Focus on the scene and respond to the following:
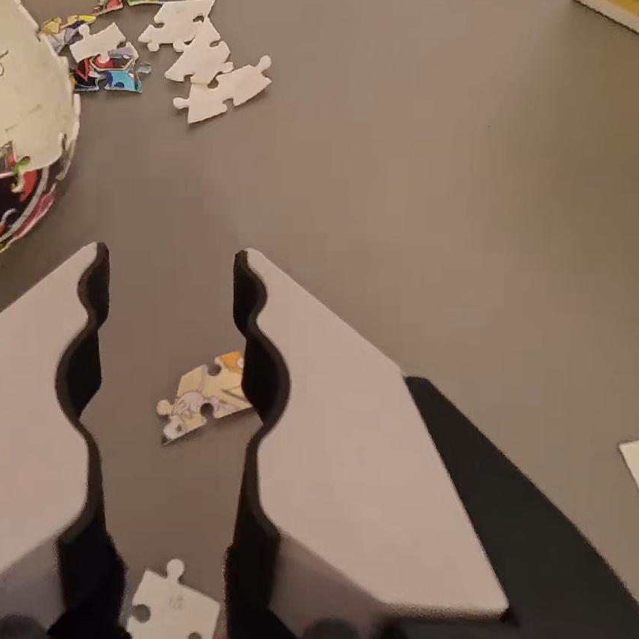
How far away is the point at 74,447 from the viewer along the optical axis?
0.246 ft

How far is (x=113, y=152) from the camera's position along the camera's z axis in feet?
0.867

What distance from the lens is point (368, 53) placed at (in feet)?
0.921

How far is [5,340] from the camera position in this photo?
9.0cm

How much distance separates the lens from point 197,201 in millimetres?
254

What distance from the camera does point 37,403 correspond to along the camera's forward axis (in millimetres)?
80

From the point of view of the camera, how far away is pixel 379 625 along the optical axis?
67 mm

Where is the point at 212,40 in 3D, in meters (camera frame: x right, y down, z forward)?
(-0.054, -0.135, 0.287)

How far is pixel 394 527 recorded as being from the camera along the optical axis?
0.246 feet

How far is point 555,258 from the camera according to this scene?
24.1cm

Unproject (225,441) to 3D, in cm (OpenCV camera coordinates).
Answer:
(-3.6, 4.4, 21.5)
